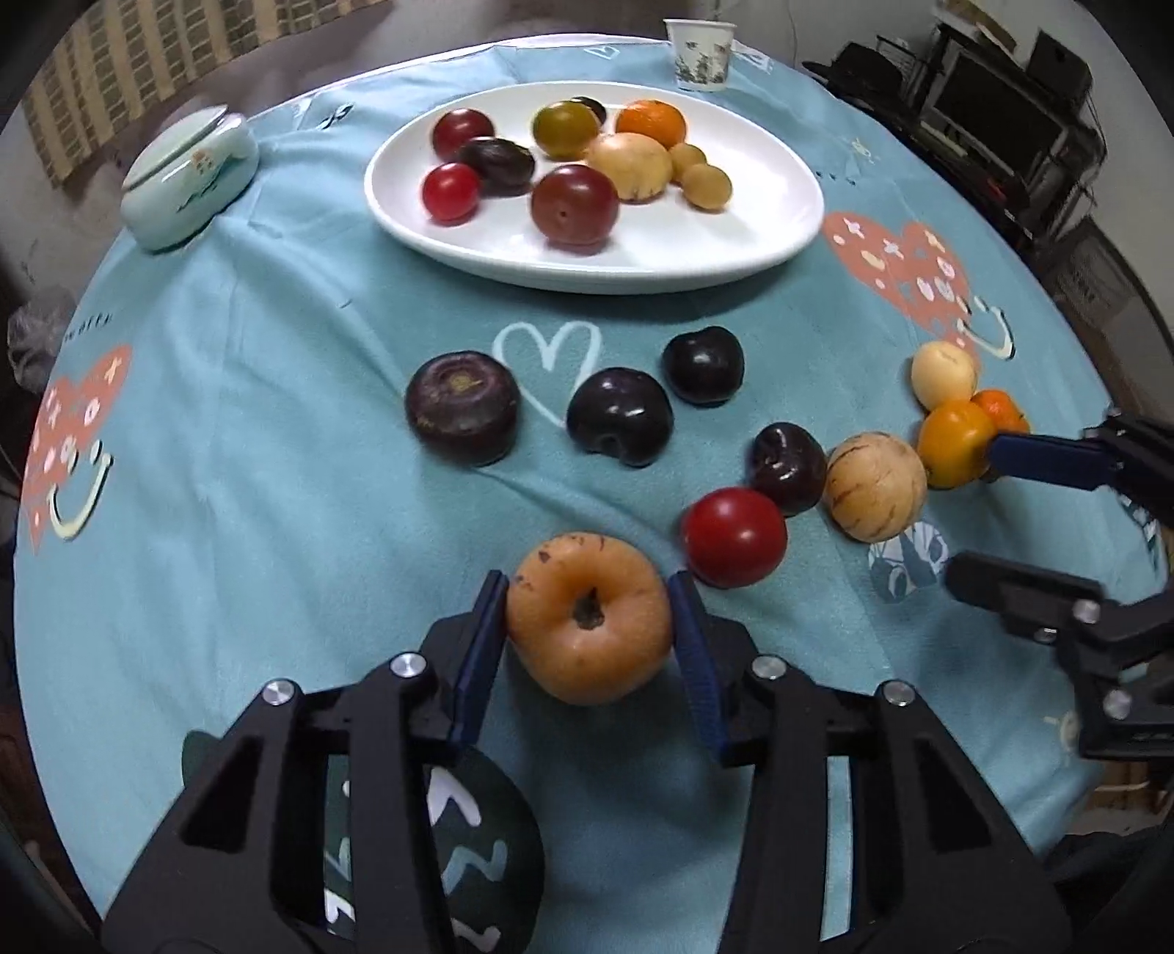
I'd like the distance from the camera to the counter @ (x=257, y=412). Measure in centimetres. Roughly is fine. Its depth is about 15 cm.
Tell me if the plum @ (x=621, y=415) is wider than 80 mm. No
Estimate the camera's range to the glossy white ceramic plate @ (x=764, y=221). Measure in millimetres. Around 210 mm.
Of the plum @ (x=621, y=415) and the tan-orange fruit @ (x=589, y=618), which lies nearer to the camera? The tan-orange fruit is nearer.
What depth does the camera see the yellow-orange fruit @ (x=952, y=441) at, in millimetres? Around 142 mm.
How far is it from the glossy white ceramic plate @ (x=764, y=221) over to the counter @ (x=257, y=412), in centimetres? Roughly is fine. It comes to 27 cm.
